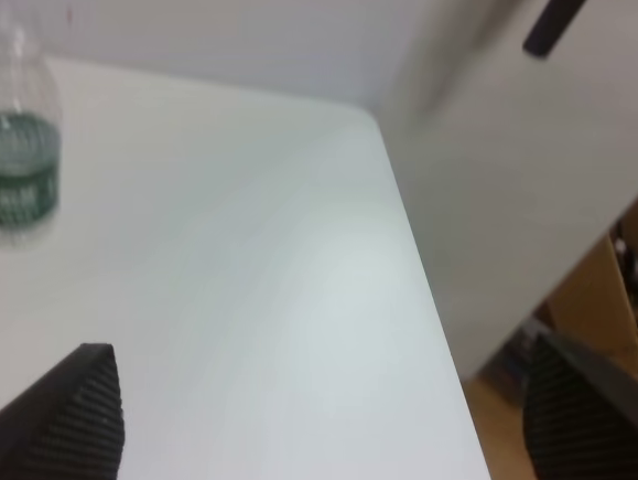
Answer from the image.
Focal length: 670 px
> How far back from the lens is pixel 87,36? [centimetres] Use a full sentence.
From the lens, pixel 87,36 is about 62.6 centimetres away.
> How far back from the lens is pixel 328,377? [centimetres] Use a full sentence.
From the lens, pixel 328,377 is about 45.6 centimetres away.
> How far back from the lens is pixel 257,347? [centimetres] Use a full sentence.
From the lens, pixel 257,347 is about 45.9 centimetres away.
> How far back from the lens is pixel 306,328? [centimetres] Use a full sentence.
From the lens, pixel 306,328 is about 48.2 centimetres away.
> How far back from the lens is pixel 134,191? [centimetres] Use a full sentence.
From the lens, pixel 134,191 is about 54.0 centimetres away.
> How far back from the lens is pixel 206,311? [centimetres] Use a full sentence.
From the lens, pixel 206,311 is about 47.0 centimetres away.
